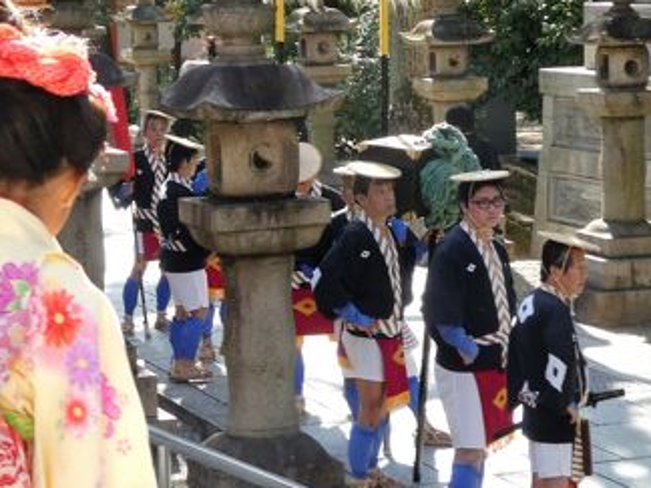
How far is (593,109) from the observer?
12.9 metres

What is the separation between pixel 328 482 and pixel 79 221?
229 cm

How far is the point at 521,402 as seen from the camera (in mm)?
6862

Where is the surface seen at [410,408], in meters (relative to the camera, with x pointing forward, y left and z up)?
(9.99, -0.47, -0.91)

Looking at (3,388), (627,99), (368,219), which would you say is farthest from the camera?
(627,99)

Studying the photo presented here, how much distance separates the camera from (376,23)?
70.0ft

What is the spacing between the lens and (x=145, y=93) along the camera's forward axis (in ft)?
63.9

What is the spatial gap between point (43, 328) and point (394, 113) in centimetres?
1313

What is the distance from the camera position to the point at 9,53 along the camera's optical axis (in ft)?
10.2

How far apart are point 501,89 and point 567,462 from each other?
11.7m

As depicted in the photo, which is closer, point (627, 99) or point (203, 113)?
point (203, 113)

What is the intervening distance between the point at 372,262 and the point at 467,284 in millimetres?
817

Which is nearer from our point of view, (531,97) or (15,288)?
(15,288)

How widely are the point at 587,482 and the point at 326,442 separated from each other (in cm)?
149

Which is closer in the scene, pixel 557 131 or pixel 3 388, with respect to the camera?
pixel 3 388

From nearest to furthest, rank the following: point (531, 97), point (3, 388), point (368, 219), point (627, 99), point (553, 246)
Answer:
point (3, 388) → point (553, 246) → point (368, 219) → point (627, 99) → point (531, 97)

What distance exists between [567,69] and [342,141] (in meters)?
9.04

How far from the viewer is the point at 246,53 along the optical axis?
7.23m

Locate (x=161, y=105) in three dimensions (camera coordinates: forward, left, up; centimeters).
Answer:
(728, 66, 56)

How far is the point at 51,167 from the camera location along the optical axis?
3.13 m

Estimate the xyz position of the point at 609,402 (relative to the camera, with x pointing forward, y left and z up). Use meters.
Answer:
(10.17, -1.59, -0.89)

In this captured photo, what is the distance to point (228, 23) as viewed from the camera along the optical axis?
7195 millimetres

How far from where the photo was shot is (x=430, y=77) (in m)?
13.2
